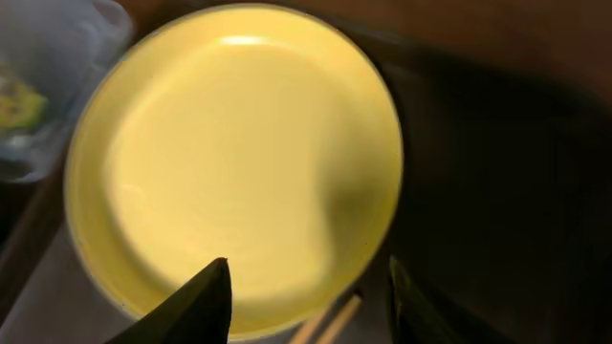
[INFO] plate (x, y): column 239, row 153
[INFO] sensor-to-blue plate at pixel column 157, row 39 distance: no blue plate visible
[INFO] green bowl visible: false
